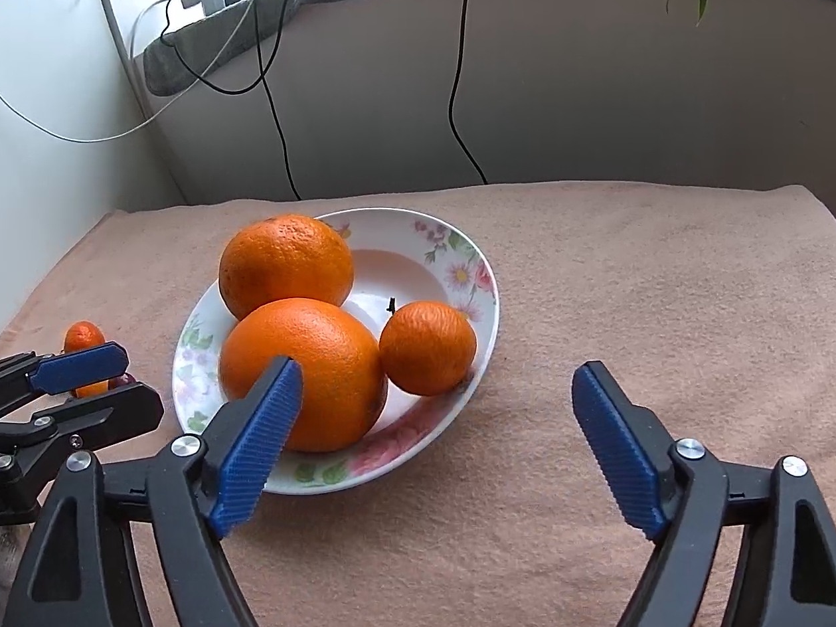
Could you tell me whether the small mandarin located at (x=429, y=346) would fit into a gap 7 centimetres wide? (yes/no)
Yes.
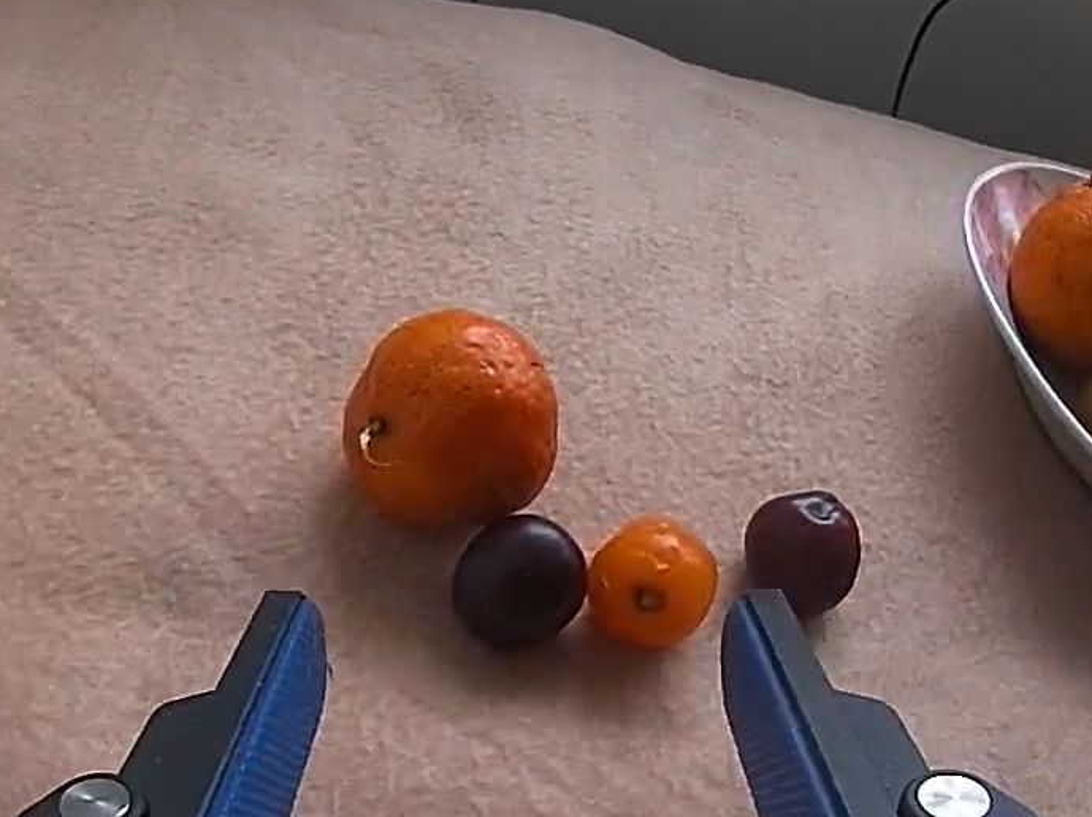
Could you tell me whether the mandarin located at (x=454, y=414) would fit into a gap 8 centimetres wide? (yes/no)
Yes.
